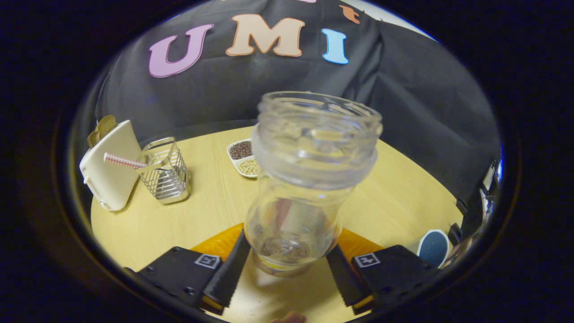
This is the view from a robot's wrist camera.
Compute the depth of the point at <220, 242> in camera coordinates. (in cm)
9.0 centimetres
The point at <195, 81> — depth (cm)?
38.7 centimetres
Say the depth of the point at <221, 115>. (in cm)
53.9 centimetres
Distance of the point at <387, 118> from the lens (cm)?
82.1 centimetres
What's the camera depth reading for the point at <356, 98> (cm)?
78.0 centimetres
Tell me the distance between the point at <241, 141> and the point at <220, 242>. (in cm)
30.1 centimetres
